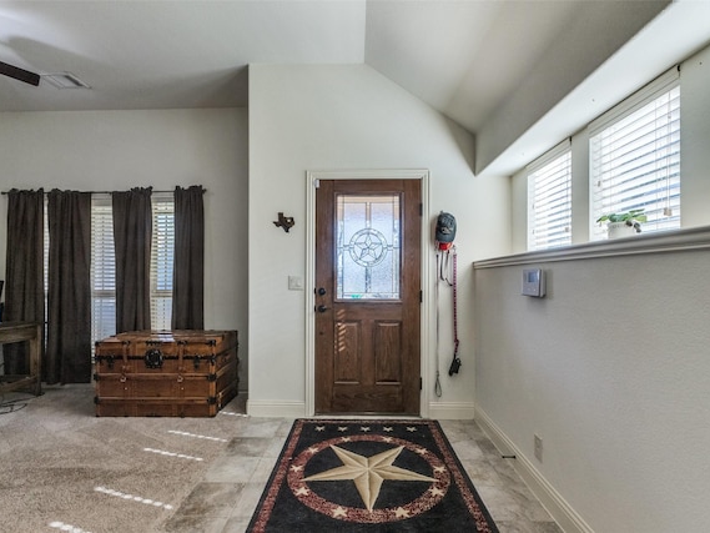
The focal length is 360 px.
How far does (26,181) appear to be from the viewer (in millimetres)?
3872

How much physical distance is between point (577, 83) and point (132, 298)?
4065mm

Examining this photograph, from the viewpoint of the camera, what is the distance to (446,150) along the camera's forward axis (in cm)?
310

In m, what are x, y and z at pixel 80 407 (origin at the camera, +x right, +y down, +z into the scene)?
(-2.48, 1.28, 3.21)

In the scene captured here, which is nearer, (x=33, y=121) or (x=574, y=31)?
(x=574, y=31)

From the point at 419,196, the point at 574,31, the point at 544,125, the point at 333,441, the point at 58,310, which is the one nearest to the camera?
the point at 574,31

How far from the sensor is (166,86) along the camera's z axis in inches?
133

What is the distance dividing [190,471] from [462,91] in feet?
10.6

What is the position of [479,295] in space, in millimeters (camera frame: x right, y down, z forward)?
(1040, 239, 2965)

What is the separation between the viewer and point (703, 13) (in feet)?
3.88

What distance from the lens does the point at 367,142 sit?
10.2ft

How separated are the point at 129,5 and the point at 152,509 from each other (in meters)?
3.11

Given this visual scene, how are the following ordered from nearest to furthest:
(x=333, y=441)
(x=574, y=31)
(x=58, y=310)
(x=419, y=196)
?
(x=574, y=31)
(x=333, y=441)
(x=419, y=196)
(x=58, y=310)

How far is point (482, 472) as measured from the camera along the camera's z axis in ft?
7.12

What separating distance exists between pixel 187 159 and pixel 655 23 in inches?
152

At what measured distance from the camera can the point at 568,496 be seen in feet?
5.42

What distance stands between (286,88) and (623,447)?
129 inches

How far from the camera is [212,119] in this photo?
3821mm

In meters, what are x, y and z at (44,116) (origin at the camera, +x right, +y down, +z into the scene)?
(-3.40, -1.64, 3.88)

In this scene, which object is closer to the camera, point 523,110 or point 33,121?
point 523,110

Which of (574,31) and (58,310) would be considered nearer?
(574,31)

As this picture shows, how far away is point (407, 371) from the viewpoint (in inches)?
120

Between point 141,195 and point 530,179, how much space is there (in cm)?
375
